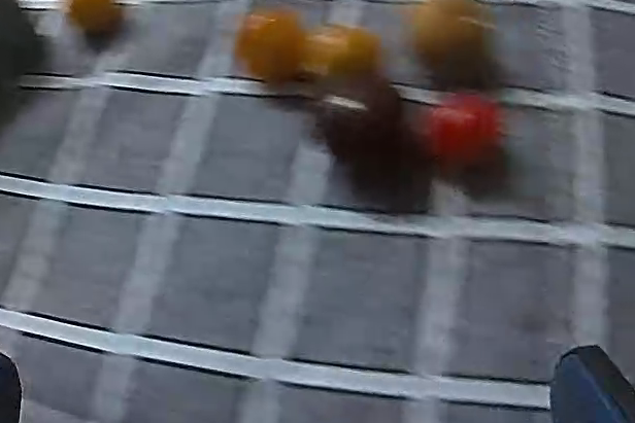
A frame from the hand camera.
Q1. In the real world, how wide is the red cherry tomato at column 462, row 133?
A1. About 2.0 centimeters.

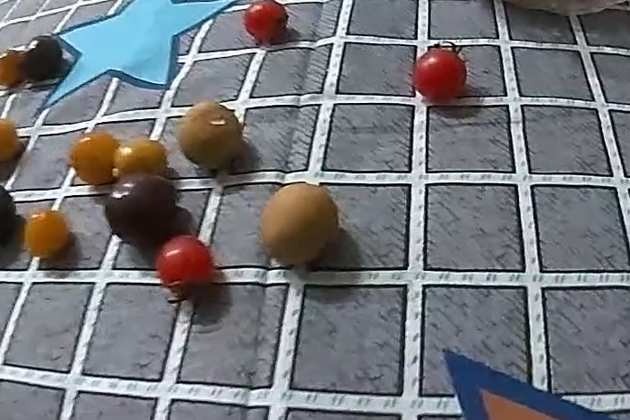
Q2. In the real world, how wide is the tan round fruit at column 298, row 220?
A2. About 2.5 centimeters.

